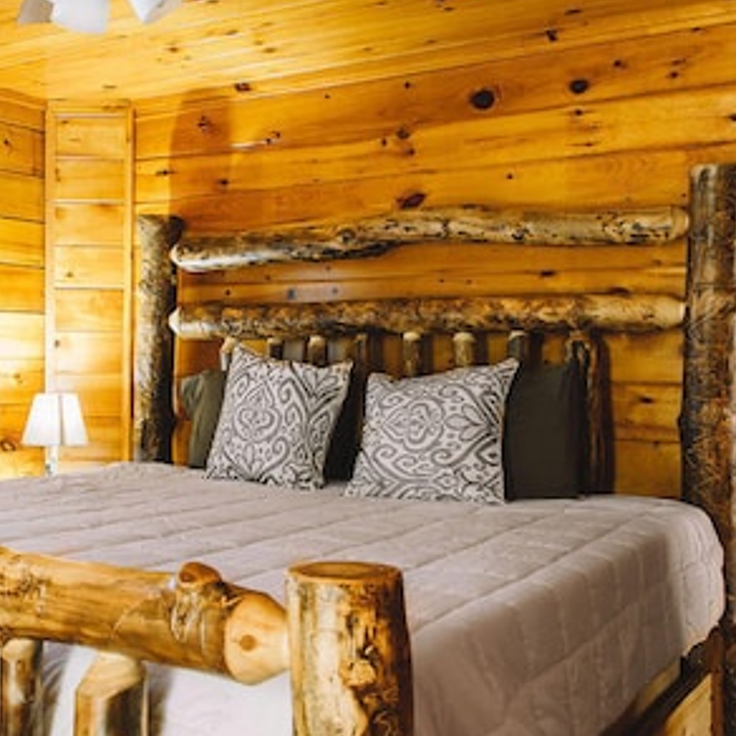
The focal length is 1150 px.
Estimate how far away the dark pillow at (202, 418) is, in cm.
370.3
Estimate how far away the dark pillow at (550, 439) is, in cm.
306.2
